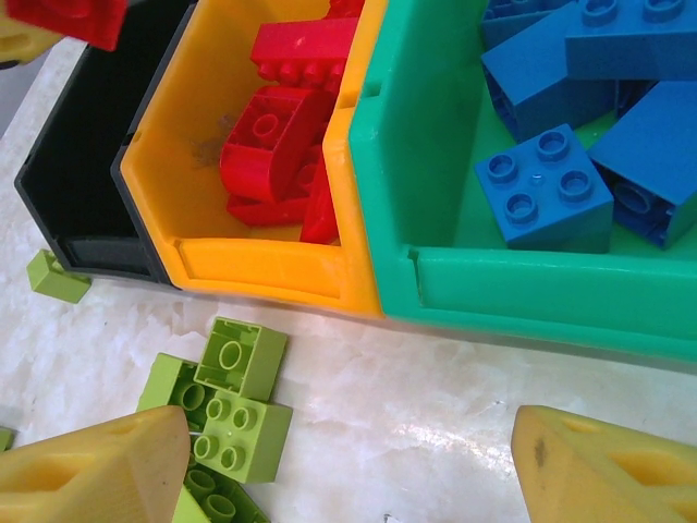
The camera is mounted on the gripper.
What's the straight-line gap from fingertip to the green bin near column 523, row 295?
6.4 cm
What is the separation between the fingertips and the black bin near column 88, row 175?
27.7 cm
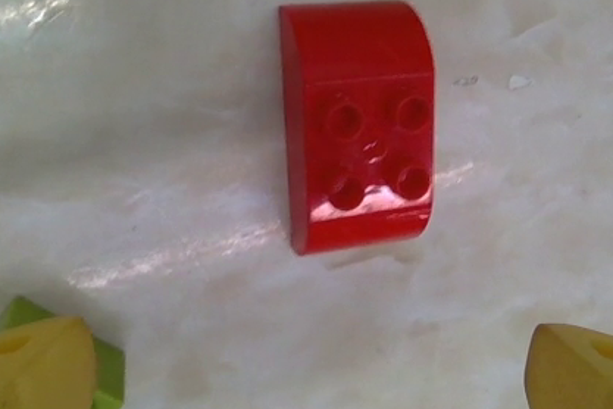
What's the straight-line gap from fingertip to the lone red brick near column 357, row 127?
5.3 cm
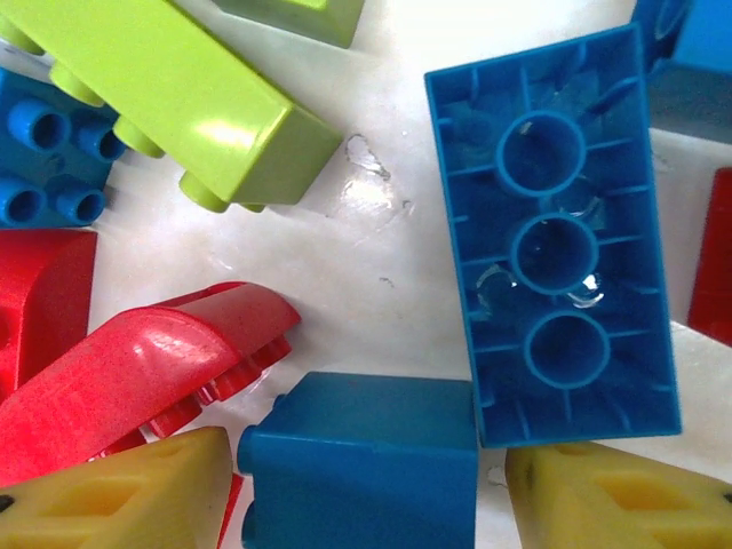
What's the straight-line gap from fingertip to the overturned blue brick near column 561, row 240?
5.6 cm
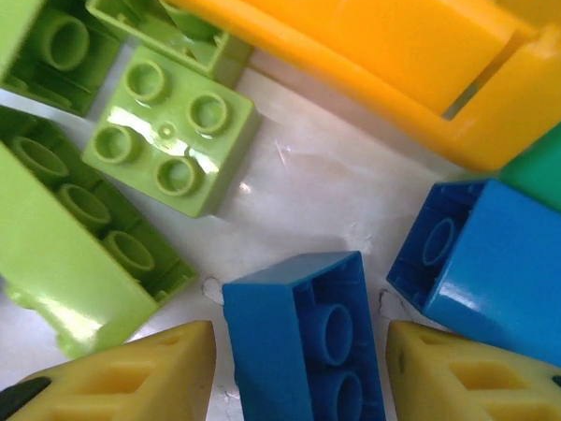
What's the straight-line gap from fingertip to the blue lego?
2.3 cm
